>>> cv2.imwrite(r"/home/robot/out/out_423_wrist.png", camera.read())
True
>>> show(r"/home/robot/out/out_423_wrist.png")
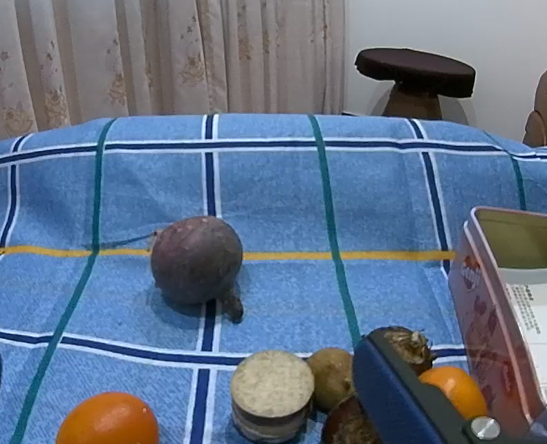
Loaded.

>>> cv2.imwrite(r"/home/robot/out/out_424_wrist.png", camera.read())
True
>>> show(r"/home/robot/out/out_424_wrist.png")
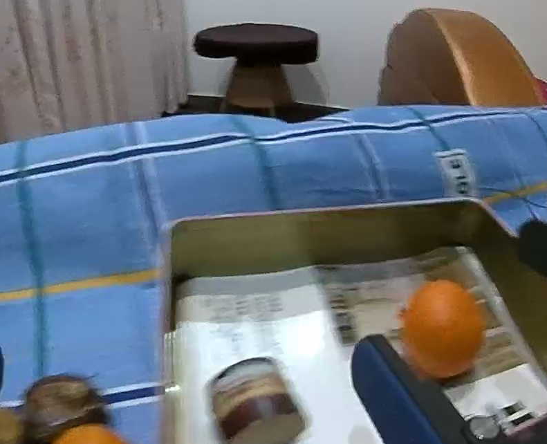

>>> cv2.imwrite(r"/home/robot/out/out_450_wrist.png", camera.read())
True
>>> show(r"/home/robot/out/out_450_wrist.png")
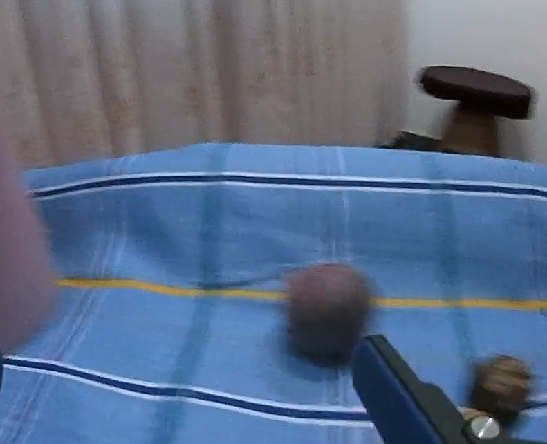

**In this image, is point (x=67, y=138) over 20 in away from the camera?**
yes

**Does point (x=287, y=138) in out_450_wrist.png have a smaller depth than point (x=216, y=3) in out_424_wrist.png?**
yes

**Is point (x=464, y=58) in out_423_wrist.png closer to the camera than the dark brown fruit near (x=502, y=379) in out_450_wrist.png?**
no

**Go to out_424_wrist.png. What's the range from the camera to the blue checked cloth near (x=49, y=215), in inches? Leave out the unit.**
9

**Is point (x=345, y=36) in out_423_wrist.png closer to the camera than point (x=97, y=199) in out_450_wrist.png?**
no

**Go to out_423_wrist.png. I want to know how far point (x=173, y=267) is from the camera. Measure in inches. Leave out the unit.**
8

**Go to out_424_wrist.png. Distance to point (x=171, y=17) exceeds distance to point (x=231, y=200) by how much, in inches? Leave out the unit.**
71

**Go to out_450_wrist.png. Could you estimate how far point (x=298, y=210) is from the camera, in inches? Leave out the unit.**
11

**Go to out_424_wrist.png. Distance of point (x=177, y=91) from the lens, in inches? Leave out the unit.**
91

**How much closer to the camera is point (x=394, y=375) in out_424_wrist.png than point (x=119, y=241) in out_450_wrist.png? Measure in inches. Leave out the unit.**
7

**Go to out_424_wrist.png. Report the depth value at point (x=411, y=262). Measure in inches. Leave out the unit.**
11

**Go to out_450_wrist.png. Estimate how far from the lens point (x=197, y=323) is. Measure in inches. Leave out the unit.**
9

